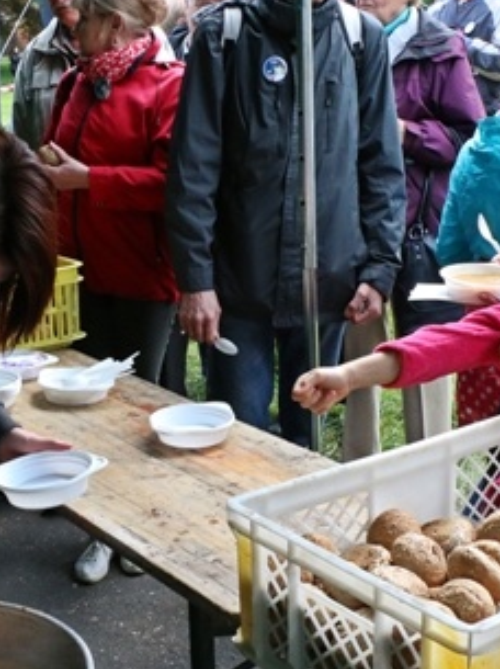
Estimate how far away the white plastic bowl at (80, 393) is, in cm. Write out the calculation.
Endpoints: (37, 382), (116, 382)
Physical size ≈ 19.4 cm
Apparent size = 116 − 37 = 79 px
Focal length ≈ 1090 px
Depth = focal length × physical size / apparent size = 1090 × 19.4 / 79 = 267.7 cm
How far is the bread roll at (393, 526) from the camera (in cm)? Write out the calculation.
Endpoints: (366, 541), (410, 515)
Physical size ≈ 7.1 cm
Apparent size = √((410 − 366)² + (541 − 515)²) = 51 px
Depth = focal length × physical size / apparent size = 1090 × 7.1 / 51 = 151.7 cm
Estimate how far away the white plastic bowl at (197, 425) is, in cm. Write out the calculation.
Endpoints: (149, 422), (235, 422)
Physical size ≈ 19.0 cm
Apparent size = 235 − 149 = 86 px
Depth = focal length × physical size / apparent size = 1090 × 19.0 / 86 = 240.8 cm
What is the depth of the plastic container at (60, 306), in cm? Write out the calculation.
Endpoints: (78, 260), (40, 350)
Physical size ≈ 28.4 cm
Apparent size = √((78 − 40)² + (350 − 260)²) = 98 px
Depth = focal length × physical size / apparent size = 1090 × 28.4 / 98 = 315.9 cm
